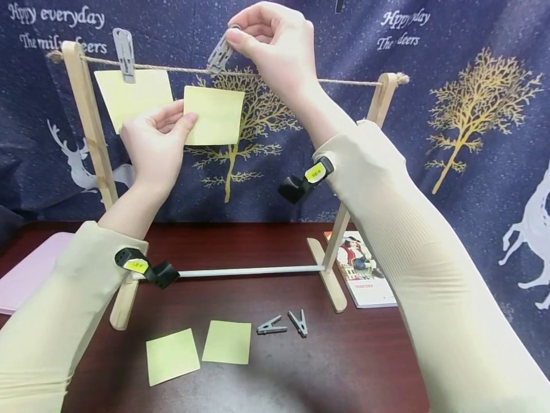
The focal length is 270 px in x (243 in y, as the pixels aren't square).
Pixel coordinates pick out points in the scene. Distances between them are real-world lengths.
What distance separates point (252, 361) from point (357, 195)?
38.2 cm

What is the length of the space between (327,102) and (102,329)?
0.54m

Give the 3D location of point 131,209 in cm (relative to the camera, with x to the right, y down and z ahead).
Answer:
(-15.1, 0.4, 27.6)

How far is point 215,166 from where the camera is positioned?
0.62m

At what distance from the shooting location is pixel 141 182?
0.28 m

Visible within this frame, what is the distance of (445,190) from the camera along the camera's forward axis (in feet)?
2.45

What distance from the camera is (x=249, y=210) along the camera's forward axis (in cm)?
72.1

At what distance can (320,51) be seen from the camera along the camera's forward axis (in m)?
0.51

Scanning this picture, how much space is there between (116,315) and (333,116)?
0.51m

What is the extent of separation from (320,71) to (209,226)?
0.49 m

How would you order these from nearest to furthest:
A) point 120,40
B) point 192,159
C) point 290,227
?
point 120,40, point 192,159, point 290,227

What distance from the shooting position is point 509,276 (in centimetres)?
50.5

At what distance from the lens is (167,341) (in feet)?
1.49

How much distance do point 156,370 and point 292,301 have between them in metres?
0.27

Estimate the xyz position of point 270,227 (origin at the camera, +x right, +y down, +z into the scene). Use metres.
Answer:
(-0.012, 0.067, 0.756)

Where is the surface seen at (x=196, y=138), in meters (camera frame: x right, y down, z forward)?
(-0.100, -0.097, 0.340)

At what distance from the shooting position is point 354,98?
1.777ft

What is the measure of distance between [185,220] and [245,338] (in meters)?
0.37

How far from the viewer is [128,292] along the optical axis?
0.50 metres

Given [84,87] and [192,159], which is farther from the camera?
[192,159]

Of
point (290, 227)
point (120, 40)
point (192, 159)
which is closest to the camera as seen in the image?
point (120, 40)

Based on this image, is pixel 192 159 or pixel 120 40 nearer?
pixel 120 40
